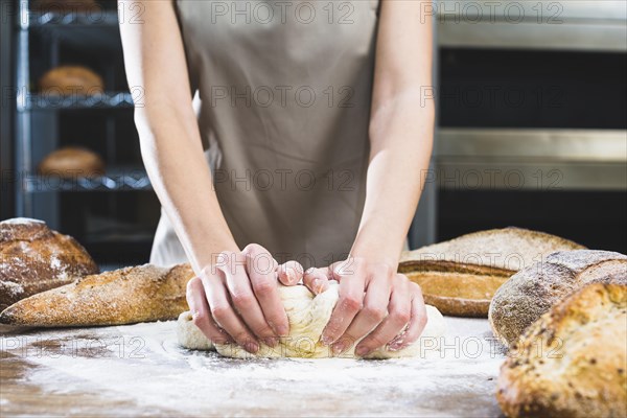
Q: Tell me the actual length of the kneaded dough at (308, 329). Report lengths in m. No need to be exact.
A: 0.4
Q: What's the camera's distance to the wire shelf at (90, 182), in m? No need to be exact.
A: 2.8
Q: Please determine how far apart the kneaded dough at (308, 329) and the round bread loaf at (71, 163) are. Report lengths in m. No need to be exact.
A: 1.5
